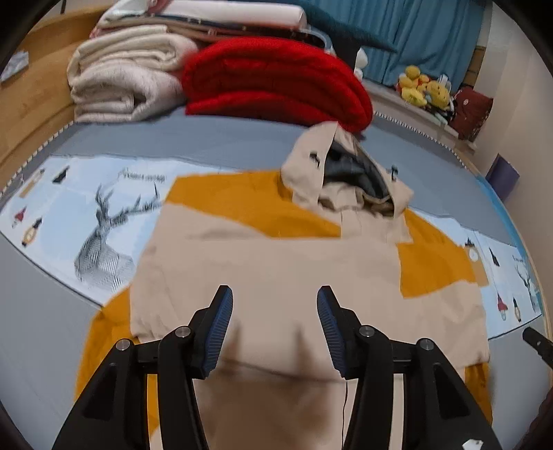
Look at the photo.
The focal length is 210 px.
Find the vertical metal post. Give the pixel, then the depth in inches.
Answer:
not in the image
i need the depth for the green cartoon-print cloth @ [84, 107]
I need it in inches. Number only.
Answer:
can't see any green cartoon-print cloth
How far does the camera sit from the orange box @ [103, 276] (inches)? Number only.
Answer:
can't see any orange box
